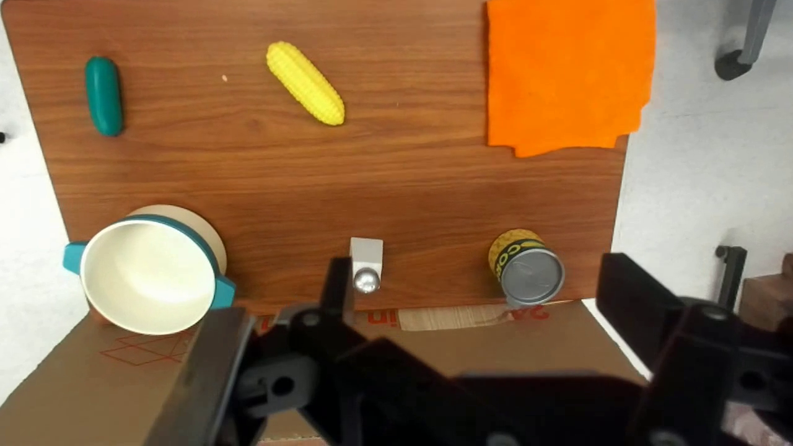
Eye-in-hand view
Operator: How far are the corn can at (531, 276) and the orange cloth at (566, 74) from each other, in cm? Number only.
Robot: 20.0
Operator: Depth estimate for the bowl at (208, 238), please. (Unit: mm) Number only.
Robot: 451
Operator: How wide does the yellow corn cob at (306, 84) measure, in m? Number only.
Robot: 0.034
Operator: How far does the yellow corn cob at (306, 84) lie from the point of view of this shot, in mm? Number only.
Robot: 409
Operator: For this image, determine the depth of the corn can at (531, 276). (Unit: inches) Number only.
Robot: 18.0
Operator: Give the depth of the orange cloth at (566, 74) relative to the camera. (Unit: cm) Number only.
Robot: 43.7
